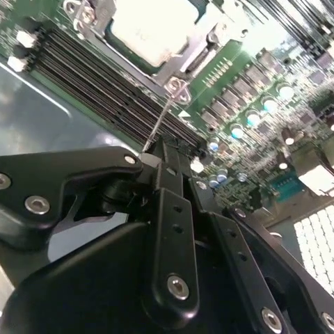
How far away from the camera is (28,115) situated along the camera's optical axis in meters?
0.20

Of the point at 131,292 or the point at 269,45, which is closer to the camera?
the point at 131,292

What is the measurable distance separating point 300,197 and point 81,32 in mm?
196

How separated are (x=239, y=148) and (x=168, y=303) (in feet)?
0.57

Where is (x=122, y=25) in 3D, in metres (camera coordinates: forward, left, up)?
(0.165, 0.027, 0.086)

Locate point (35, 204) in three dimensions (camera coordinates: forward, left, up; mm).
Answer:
(67, 33, -9)

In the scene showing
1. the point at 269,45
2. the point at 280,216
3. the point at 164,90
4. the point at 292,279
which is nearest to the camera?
the point at 292,279

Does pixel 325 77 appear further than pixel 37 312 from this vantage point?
Yes

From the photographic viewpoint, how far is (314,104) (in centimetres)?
18.7

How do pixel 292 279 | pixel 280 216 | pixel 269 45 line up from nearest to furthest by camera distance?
pixel 292 279, pixel 269 45, pixel 280 216

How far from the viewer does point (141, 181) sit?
0.364 feet

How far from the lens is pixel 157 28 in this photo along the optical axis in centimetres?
16.4

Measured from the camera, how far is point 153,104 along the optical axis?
0.663ft

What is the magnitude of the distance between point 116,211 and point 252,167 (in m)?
0.15

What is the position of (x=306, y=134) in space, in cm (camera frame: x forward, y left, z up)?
(20.2, -10.0, 2.3)

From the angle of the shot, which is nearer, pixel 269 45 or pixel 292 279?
pixel 292 279

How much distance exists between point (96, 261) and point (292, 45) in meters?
0.17

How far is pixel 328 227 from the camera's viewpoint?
18.5 cm

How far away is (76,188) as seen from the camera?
89 mm

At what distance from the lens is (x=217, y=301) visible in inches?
2.86

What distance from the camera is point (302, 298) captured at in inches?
3.40

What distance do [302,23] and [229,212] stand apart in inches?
4.69

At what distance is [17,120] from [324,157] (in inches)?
8.82
